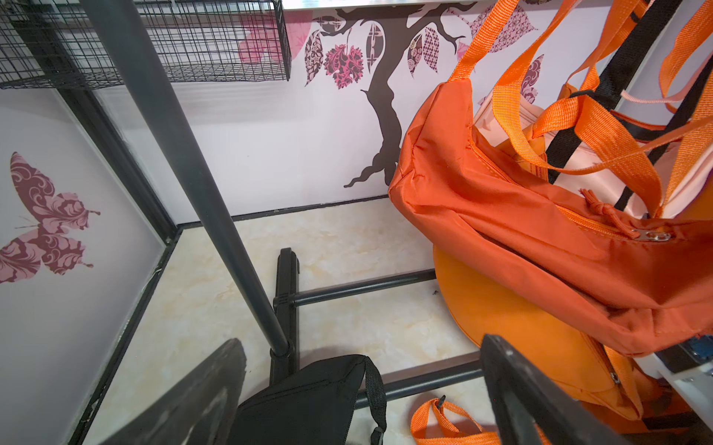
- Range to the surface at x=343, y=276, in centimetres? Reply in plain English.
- The range from the camera to the surface at x=343, y=276 is 49.8 centimetres.
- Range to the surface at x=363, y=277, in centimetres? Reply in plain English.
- The range from the camera to the surface at x=363, y=277 is 49.5 centimetres.
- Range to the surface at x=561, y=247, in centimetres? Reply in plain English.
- The range from the camera to the surface at x=561, y=247 is 22.7 centimetres.
